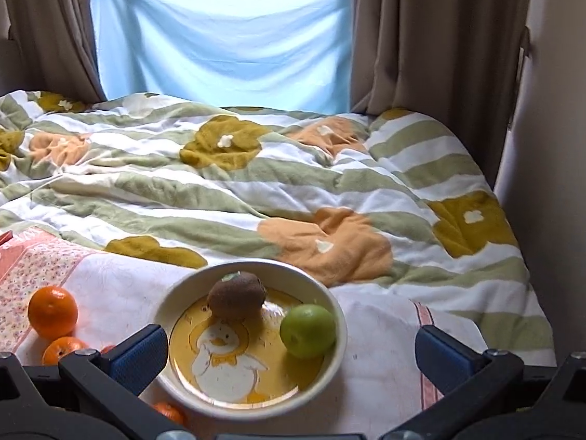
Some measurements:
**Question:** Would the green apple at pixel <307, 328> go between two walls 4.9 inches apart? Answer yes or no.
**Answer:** Yes

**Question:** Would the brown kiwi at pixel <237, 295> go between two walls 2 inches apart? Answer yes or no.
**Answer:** No

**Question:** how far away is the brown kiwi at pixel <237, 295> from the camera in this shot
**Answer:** 15.7 inches

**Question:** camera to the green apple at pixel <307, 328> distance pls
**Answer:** 14.0 inches

